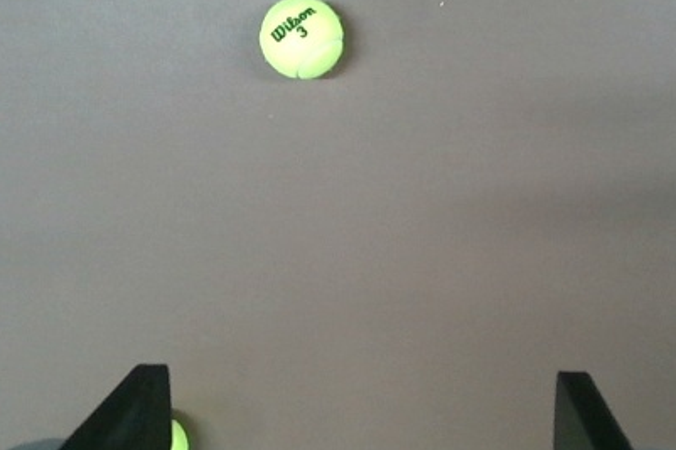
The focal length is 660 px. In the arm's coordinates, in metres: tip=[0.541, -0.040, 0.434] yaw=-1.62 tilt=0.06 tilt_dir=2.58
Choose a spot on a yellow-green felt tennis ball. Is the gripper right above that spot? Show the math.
Yellow-green felt tennis ball: at (300, 27)
Spot straight below the gripper: (407, 162)
Gap right in the image ~ -0.081 m
Gap up in the image ~ 0.119 m
Image right, in the arm's axes = (cos(yaw), sin(yaw)) = (cos(-1.62), sin(-1.62)) = (-0.049, -0.999)
Image up, in the arm's axes = (-sin(yaw), cos(yaw)) = (0.999, -0.049)
Move = gap right * image right + gap up * image up = -0.081 * (-0.049, -0.999) + 0.119 * (0.999, -0.049) = (0.123, 0.075) m
New position = tip + move = (0.541, -0.040) + (0.123, 0.075) = (0.664, 0.035) m
Length of the move = sqrt(0.123**2 + 0.075**2) = 0.144 m
Lined up (within 0.02 m)? 0.144 >= 0.02, so no
